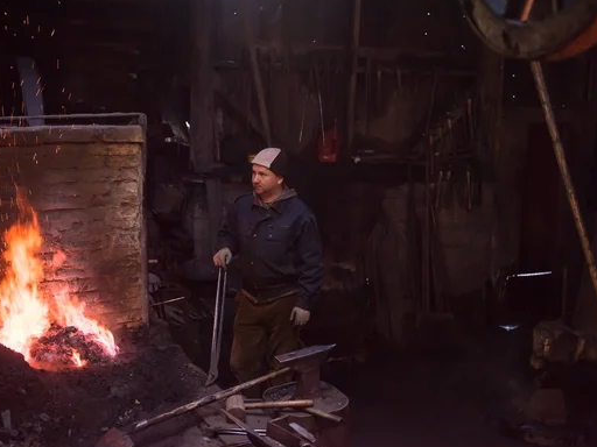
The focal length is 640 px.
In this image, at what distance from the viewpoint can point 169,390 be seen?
4.75 meters

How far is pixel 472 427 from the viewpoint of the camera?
7232 mm

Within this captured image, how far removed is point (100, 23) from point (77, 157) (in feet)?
13.0

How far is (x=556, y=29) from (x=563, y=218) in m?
7.14

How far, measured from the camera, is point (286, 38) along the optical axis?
8833mm

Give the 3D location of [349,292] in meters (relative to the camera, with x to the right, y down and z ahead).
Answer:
(0.75, 1.02, 9.41)

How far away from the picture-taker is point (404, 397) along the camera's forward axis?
7.98 m

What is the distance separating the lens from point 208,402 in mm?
4227

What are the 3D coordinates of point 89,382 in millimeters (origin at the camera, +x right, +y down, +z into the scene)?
(-1522, 1158, 4653)

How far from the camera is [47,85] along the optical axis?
8.28 metres

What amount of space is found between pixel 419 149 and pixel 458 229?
1359 millimetres

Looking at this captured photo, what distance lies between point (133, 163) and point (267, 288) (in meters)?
1.63

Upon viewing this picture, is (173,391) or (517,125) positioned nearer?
(173,391)

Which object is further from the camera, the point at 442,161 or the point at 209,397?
the point at 442,161

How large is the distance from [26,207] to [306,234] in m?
2.35

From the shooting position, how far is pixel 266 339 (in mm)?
6150

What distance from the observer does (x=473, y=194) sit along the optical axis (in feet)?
31.1

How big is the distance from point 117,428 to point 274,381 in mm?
2128

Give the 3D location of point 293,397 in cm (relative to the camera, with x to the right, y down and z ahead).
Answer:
(-4, 128, 469)

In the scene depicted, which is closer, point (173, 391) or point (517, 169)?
point (173, 391)

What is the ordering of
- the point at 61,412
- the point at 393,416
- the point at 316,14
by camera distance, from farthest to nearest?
the point at 316,14 → the point at 393,416 → the point at 61,412

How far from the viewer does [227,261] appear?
5901mm

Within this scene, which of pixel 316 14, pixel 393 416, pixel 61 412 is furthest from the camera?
pixel 316 14
